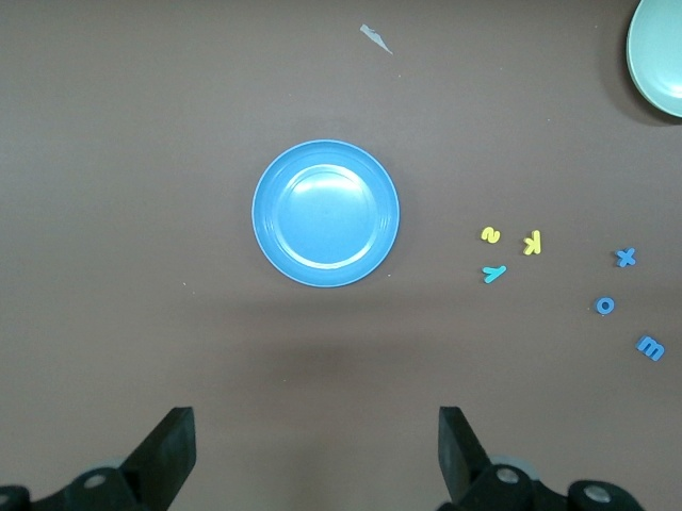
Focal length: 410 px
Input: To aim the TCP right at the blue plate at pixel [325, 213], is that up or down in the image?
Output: up
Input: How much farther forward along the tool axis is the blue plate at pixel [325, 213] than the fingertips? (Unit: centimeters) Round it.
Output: 41
